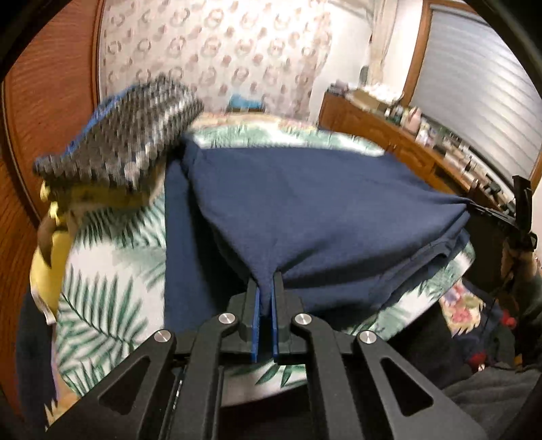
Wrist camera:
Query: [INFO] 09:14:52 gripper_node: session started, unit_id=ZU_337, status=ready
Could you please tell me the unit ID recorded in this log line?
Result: The unit ID is ZU_337.
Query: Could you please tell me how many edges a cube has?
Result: Twelve edges
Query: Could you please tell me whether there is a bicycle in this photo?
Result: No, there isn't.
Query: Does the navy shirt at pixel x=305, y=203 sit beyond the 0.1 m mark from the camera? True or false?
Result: true
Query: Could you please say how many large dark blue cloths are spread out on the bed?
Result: There is one large dark blue cloth spread out on the bed.
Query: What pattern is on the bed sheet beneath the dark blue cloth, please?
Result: Green leaves on white
